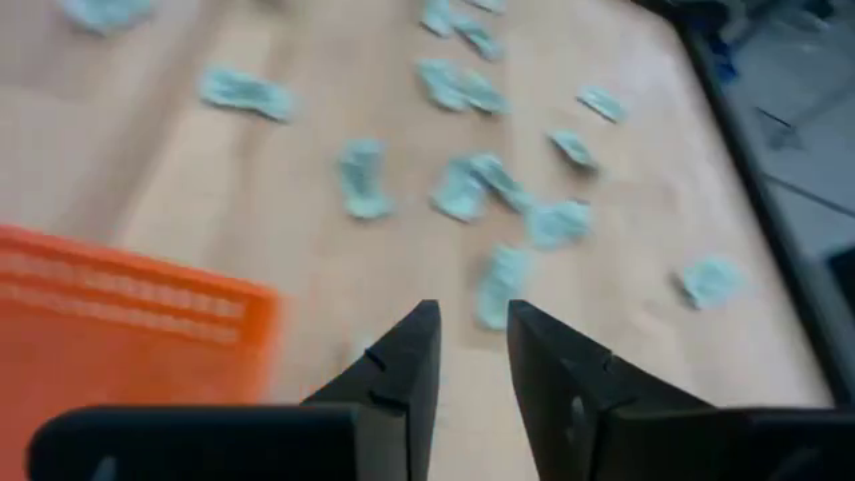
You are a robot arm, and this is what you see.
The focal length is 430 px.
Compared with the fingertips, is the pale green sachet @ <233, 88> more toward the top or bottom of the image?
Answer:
The pale green sachet @ <233, 88> is closer to the top edge than the fingertips.
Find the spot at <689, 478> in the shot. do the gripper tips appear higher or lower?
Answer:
The gripper tips are higher in the shot.
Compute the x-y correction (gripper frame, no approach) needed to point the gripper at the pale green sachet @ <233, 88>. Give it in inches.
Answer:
It's 5.4 in to the left and 2.0 in up.
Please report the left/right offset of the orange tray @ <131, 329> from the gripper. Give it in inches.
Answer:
Probably 5.7 in to the left.
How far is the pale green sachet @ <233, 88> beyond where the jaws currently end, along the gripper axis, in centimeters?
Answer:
19.8 cm.
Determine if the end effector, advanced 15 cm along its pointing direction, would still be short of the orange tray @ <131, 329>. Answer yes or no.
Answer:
No
